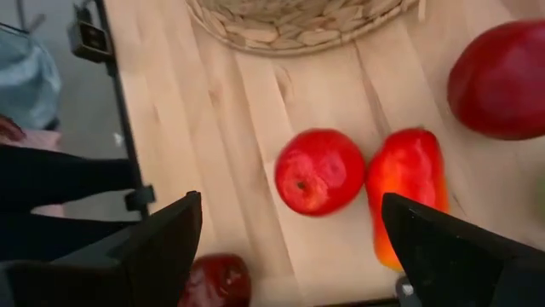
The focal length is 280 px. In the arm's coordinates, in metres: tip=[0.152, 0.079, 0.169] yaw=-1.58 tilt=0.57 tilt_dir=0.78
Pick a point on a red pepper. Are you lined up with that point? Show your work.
Red pepper: at (218, 286)
Going straight down, the gripper lands at: (346, 182)
Gap right in the image ~ -0.125 m
Gap up in the image ~ -0.107 m
Image right, in the arm's axes = (cos(yaw), sin(yaw)) = (cos(-1.58), sin(-1.58)) = (-0.009, -1.000)
Image up, in the arm's axes = (-sin(yaw), cos(yaw)) = (1.000, -0.009)
Move = gap right * image right + gap up * image up = -0.125 * (-0.009, -1.000) + (-0.107) * (1.000, -0.009) = (-0.106, 0.126) m
Goal = tip + move = (0.152, 0.079) + (-0.106, 0.126) = (0.046, 0.205) m
Length of the move = sqrt((-0.106)**2 + 0.126**2) = 0.165 m
Lined up (within 0.02 m)? 0.165 >= 0.02, so no
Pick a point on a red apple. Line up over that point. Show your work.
Red apple: at (320, 163)
Going straight down, the gripper lands at: (346, 182)
Gap right in the image ~ -0.019 m
Gap up in the image ~ 0.016 m
Image right, in the arm's axes = (cos(yaw), sin(yaw)) = (cos(-1.58), sin(-1.58)) = (-0.009, -1.000)
Image up, in the arm's axes = (-sin(yaw), cos(yaw)) = (1.000, -0.009)
Move = gap right * image right + gap up * image up = -0.019 * (-0.009, -1.000) + 0.016 * (1.000, -0.009) = (0.016, 0.019) m
Goal = tip + move = (0.152, 0.079) + (0.016, 0.019) = (0.168, 0.098) m
Length of the move = sqrt(0.016**2 + 0.019**2) = 0.025 m
Lined up before the move (within 0.02 m)? 0.025 >= 0.02, so no
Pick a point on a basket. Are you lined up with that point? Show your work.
Basket: at (266, 26)
Going straight down, the gripper lands at: (346, 182)
Gap right in the image ~ -0.093 m
Gap up in the image ~ 0.166 m
Image right, in the arm's axes = (cos(yaw), sin(yaw)) = (cos(-1.58), sin(-1.58)) = (-0.009, -1.000)
Image up, in the arm's axes = (-sin(yaw), cos(yaw)) = (1.000, -0.009)
Move = gap right * image right + gap up * image up = -0.093 * (-0.009, -1.000) + 0.166 * (1.000, -0.009) = (0.167, 0.092) m
Goal = tip + move = (0.152, 0.079) + (0.167, 0.092) = (0.319, 0.171) m
Length of the move = sqrt(0.167**2 + 0.092**2) = 0.191 m
Lined up (within 0.02 m)? 0.191 >= 0.02, so no
